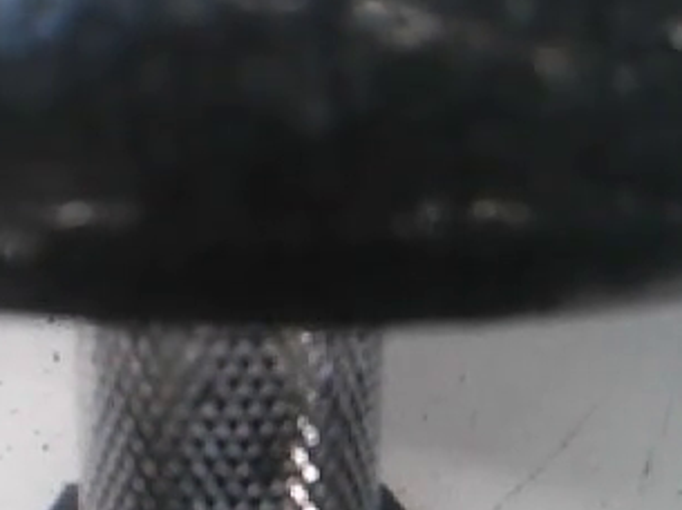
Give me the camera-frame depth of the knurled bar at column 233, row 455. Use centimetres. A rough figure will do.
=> I'd estimate 8 cm.
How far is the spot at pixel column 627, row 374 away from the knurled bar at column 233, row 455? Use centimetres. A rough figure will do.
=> About 8 cm, straight-line.
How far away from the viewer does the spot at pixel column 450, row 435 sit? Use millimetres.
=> About 150 mm from the camera.
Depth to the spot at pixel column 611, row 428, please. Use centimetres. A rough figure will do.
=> Looks like 15 cm.
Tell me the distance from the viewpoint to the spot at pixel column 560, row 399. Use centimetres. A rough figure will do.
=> Estimated at 15 cm.
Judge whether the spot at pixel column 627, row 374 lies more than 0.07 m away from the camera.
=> Yes.
